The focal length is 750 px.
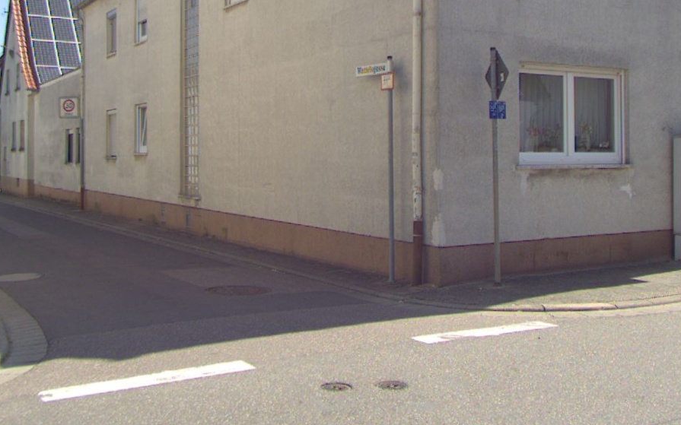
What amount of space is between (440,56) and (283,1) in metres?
3.71

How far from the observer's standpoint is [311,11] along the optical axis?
11.0 m

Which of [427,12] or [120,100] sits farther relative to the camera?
[120,100]

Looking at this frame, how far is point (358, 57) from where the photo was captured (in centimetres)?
1002

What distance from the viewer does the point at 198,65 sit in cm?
1462

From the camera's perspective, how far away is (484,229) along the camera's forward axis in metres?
9.42

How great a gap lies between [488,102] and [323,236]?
3269mm

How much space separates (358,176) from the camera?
10.2 meters

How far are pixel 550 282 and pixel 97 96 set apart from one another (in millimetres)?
15734

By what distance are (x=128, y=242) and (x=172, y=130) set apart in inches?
129

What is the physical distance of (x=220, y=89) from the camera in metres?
13.8

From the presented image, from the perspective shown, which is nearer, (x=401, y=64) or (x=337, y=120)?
(x=401, y=64)

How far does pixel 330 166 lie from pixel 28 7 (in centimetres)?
2768

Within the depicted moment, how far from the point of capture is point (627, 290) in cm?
862

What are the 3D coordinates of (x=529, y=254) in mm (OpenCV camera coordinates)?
(2414, 502, 9950)

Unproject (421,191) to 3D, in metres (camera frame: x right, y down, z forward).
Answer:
(0.96, -0.25, 9.08)

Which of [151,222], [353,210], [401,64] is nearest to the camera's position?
[401,64]

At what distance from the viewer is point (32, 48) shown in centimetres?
3155

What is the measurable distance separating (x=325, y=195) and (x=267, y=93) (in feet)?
7.63

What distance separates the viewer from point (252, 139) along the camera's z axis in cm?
1279

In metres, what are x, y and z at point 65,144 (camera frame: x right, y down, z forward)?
(-9.79, -2.33, 25.98)

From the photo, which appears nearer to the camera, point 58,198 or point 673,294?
point 673,294

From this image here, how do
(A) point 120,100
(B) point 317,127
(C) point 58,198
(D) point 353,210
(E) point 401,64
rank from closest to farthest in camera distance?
(E) point 401,64
(D) point 353,210
(B) point 317,127
(A) point 120,100
(C) point 58,198
